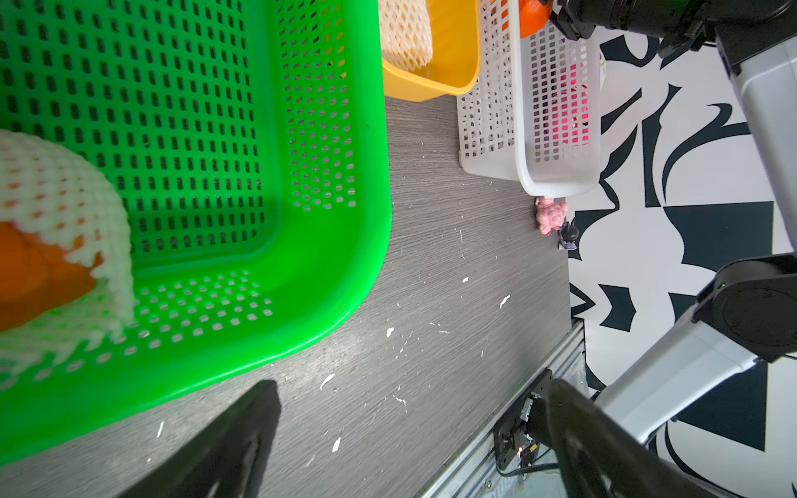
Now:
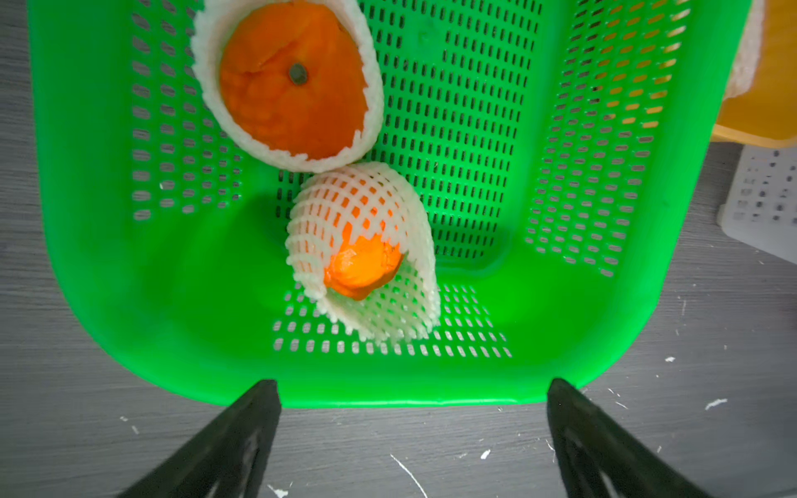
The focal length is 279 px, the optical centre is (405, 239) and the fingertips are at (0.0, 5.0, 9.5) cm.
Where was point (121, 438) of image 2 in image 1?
out of view
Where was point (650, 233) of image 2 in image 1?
[365, 153]
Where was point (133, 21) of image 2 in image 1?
out of view
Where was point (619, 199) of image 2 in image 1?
[342, 135]
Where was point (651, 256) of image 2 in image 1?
[374, 175]
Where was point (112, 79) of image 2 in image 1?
out of view
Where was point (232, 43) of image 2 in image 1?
out of view
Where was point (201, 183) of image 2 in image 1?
out of view
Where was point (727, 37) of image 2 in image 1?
out of view
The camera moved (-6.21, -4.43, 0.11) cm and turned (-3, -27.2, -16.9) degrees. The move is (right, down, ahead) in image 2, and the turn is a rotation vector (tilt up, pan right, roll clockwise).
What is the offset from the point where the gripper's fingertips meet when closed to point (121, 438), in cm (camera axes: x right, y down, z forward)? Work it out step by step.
In image 1: out of view, so can't triangulate
Estimated depth ~ 20.0 cm
Right of the camera ~ -20.5 cm
Down from the camera ~ 13.4 cm
From the fingertips = (right, down, depth) - fingertips = (-20.5, 13.4, 20.0) - (0.0, 5.0, 9.5) = (-20.5, 8.4, 10.5) cm
Between the fingers? no
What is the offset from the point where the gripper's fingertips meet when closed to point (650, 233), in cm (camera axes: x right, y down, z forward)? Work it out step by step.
In image 1: (365, 153)
Lens distortion: small
With the camera's turn undone = (365, 153) rotated by (3, 27.2, 16.9) degrees = (533, 142)
Disparity in x = 533 - 650 = -117 px
Pixels from centre = 533 - 405 = 128 px
Depth = (focal length * move right - pixels from centre * move ahead) / disparity = (279 * (-6.21) - 128 * 0.11) / (-117) = (-1732.59 - 14.08) / (-117) = -1746.67 / (-117) = 14.9 cm
Right of the camera = (x - centre x) * depth / focal length = (650 - 405) * 14.9 / 279 = 13.1 cm
Down from the camera = (y - centre y) * depth / focal length = (233 - 239) * 14.9 / 279 = -0.3 cm
From the fingertips = (right, down, depth) - fingertips = (13.1, -0.3, 14.9) - (0.0, 5.0, 9.5) = (13.1, -5.3, 5.4) cm
Between the fingers? no
